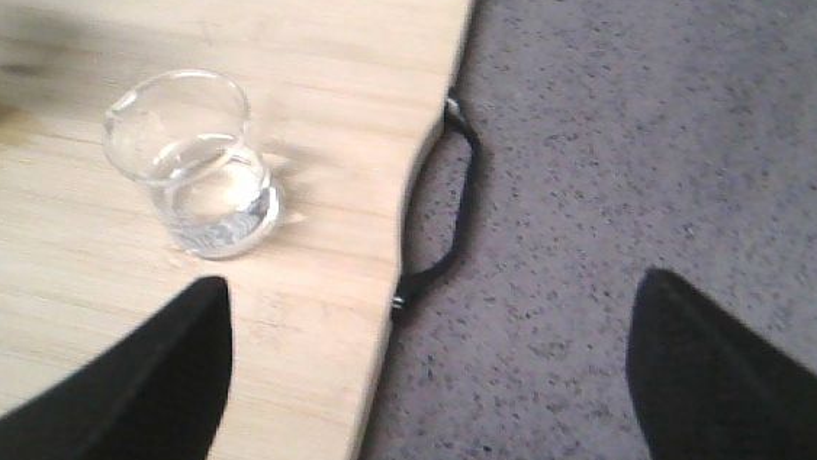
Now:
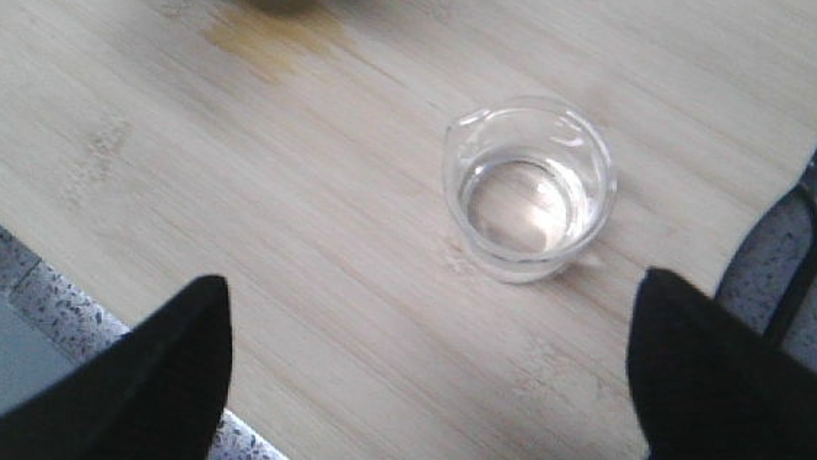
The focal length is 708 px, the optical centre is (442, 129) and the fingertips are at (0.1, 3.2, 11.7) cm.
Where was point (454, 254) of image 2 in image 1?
[176, 255]
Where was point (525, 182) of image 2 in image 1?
[221, 175]
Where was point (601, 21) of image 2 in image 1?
[264, 52]
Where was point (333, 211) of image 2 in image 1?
[54, 260]
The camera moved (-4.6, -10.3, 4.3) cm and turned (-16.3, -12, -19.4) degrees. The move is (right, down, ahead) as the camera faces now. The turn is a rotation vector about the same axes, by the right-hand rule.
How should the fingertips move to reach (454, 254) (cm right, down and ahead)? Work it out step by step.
Match in image 1: (176, 255)
Lens distortion: small
Corrected for the turn = (176, 255) rotated by (16.3, 12, 19.4) degrees = (340, -13)
Disparity in y = -13 - 254 = -267 px
Pixels from centre = -13 - 129 = -142 px
Depth = (focal length × move down - pixels from centre × move ahead) / disparity = (708 × (-10.3) - (-142) × 4.3) / (-267) = (-7292.4 - (-610.6)) / (-267) = -6681.8 / (-267) = 25.0 cm
Right of the camera = (x - centre x) × depth / focal length = (454 - 442) × 25.0 / 708 = 0.4 cm
Down from the camera = (y - centre y) × depth / focal length = (254 - 129) × 25.0 / 708 = 4.4 cm
From the fingertips = (right, down, depth) - fingertips = (0.4, 4.4, 25.0) - (0.1, 3.2, 11.7) = (0.3, 1.2, 13.3) cm
Is that point where the fingertips would close? no
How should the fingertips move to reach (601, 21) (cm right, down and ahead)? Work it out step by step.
Match in image 1: (264, 52)
Lens distortion: small
Corrected for the turn = (264, 52) rotated by (16.3, 12, 19.4) degrees = (479, -190)
Disparity in y = -190 - 21 = -211 px
Pixels from centre = -190 - 129 = -319 px
Depth = (focal length × move down - pixels from centre × move ahead) / disparity = (708 × (-10.3) - (-319) × 4.3) / (-211) = (-7292.4 - (-1371.7)) / (-211) = -5920.7 / (-211) = 28.1 cm
Right of the camera = (x - centre x) × depth / focal length = (601 - 442) × 28.1 / 708 = 6.3 cm
Down from the camera = (y - centre y) × depth / focal length = (21 - 129) × 28.1 / 708 = -4.3 cm
From the fingertips = (right, down, depth) - fingertips = (6.3, -4.3, 28.1) - (0.1, 3.2, 11.7) = (6.2, -7.5, 16.4) cm
Is that point where the fingertips would close? no
